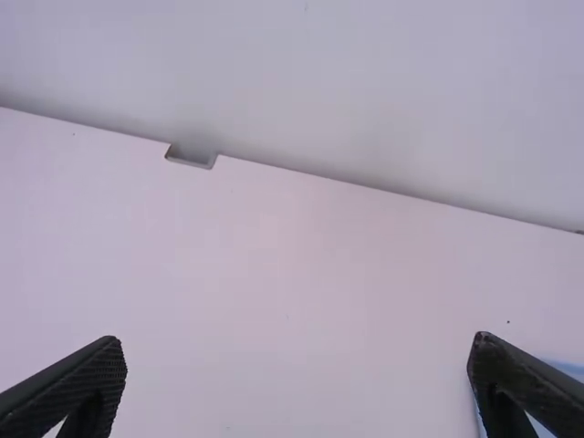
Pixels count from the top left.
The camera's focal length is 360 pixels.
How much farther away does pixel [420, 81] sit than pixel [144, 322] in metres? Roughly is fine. Around 0.05 m
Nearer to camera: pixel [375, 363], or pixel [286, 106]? Pixel [375, 363]
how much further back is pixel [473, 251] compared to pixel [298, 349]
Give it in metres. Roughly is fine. Around 0.11 m
